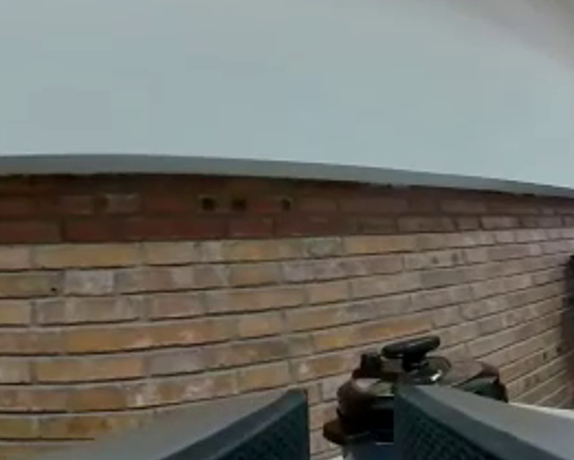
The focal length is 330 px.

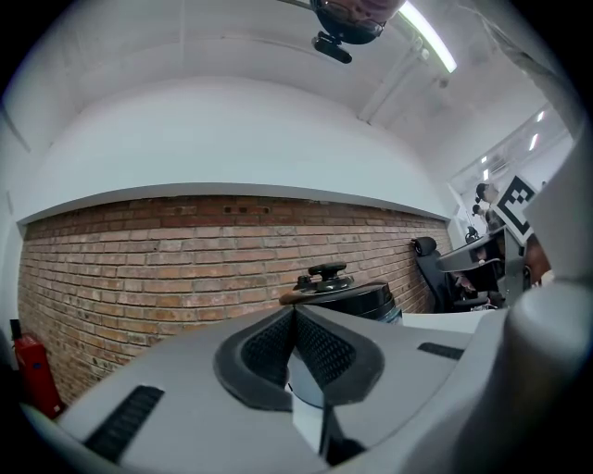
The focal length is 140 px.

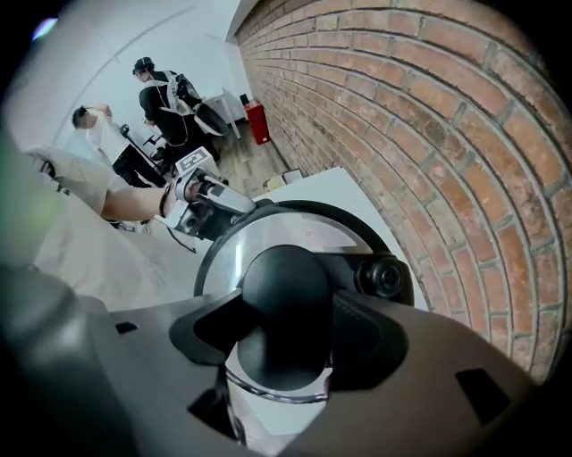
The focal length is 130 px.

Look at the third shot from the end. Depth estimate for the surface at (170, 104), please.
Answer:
Approximately 685 mm.
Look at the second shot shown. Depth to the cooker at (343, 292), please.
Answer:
Approximately 224 mm.
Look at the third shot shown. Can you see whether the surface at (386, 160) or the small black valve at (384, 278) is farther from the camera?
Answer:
The surface at (386, 160).
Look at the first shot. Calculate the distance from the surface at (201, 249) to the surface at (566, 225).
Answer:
Approximately 1497 mm.
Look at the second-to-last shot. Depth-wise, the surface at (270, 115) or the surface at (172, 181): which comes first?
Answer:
The surface at (172, 181).
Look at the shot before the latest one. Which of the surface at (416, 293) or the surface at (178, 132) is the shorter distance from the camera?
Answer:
The surface at (178, 132).
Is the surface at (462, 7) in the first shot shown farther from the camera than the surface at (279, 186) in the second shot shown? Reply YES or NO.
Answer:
YES.
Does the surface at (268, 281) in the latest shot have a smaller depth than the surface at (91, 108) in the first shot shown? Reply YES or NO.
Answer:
YES.
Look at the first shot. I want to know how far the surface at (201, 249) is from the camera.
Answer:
Approximately 768 mm.
